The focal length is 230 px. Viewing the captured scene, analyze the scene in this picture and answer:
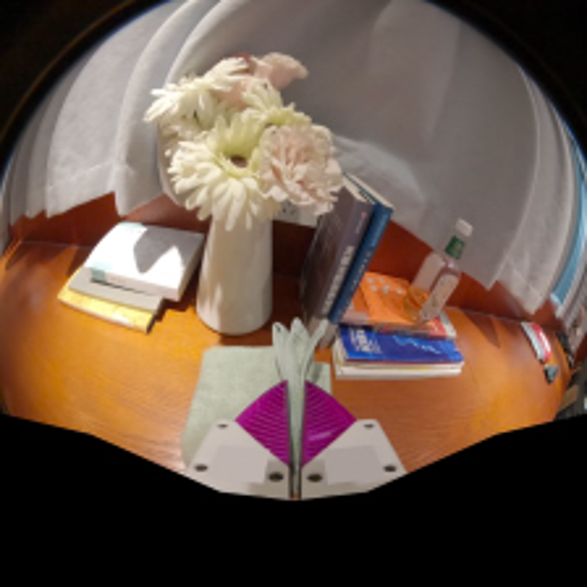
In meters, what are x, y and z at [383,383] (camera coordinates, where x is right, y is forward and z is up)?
(0.146, 0.331, -0.148)

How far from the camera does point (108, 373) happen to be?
9.08 inches

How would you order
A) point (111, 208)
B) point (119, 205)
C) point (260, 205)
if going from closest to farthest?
1. point (260, 205)
2. point (119, 205)
3. point (111, 208)

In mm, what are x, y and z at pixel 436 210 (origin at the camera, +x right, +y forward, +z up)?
(282, 368, 162)

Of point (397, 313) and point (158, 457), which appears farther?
point (397, 313)

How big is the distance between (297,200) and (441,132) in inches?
15.12

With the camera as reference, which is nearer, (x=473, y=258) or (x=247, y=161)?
(x=247, y=161)

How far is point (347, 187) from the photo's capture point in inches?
10.20

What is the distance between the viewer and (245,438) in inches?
3.30

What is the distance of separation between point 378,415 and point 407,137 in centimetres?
47.1

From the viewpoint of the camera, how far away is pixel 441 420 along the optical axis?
0.921ft

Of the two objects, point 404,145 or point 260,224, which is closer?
point 260,224

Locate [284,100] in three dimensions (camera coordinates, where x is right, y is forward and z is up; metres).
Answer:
(-0.015, 0.269, 0.309)

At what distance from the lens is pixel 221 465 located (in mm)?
65

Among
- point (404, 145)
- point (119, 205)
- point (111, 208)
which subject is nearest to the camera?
point (119, 205)

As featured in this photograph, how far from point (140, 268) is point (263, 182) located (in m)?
0.28

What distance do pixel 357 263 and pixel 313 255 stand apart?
134 millimetres

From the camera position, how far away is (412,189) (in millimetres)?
357

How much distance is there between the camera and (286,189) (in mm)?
161

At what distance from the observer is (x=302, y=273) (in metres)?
0.46

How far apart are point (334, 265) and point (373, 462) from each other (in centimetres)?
22.9

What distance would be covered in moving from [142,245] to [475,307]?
0.91 meters

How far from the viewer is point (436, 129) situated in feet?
0.92
